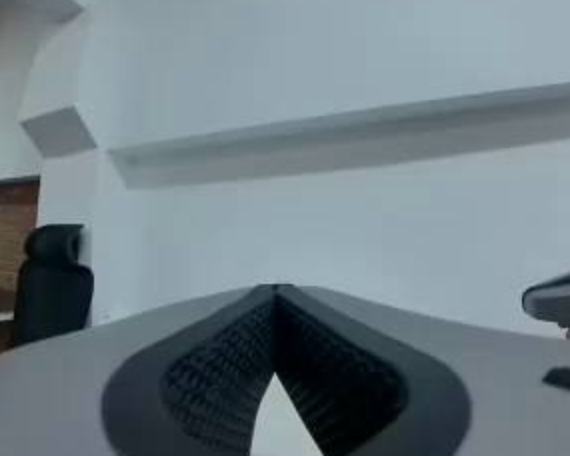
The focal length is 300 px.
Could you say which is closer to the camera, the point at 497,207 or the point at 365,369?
the point at 365,369

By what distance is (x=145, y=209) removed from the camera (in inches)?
48.40

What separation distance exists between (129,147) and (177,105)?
26.9cm

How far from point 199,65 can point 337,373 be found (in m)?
1.18

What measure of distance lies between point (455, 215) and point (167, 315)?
1062 millimetres

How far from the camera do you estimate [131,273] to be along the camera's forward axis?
4.059 feet

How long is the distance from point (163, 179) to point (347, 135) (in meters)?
0.78

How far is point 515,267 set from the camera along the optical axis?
91.9cm

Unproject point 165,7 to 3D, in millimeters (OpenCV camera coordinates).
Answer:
(-559, -978, 1058)

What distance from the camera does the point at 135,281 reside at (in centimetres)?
123.3

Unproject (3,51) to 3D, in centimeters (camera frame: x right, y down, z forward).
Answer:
(-213.6, -115.2, 145.2)

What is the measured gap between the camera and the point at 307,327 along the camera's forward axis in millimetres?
103

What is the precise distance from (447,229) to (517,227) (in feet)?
0.82

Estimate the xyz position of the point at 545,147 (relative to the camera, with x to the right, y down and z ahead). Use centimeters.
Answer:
(94.3, -22.5, 88.2)

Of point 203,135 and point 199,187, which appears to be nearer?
point 203,135

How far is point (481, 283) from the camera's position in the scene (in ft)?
3.10

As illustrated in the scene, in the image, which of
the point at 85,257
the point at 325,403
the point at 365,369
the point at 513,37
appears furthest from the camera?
the point at 85,257

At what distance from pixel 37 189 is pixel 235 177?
127.1 centimetres

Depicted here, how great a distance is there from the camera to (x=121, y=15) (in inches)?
43.26

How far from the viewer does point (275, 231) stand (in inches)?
43.39

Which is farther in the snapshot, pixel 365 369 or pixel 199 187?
pixel 199 187

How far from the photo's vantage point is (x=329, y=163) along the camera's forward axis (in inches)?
41.69

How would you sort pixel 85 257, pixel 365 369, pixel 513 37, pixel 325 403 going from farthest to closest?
pixel 85 257
pixel 513 37
pixel 325 403
pixel 365 369
